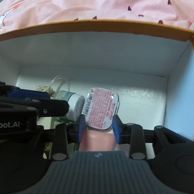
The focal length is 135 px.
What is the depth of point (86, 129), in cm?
16.6
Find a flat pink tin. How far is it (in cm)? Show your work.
Position in the image: (102, 107)
Endpoints: (93, 128), (106, 89)
Apparent span = √((106 − 93)² + (128 − 89)²) = 41 px
Actual span ≈ 5.6 cm
Distance = focal length × actual span ÷ apparent span = 135 × 5.6 ÷ 41 = 18.4 cm
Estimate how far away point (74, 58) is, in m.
0.194
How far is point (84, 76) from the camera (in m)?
0.220
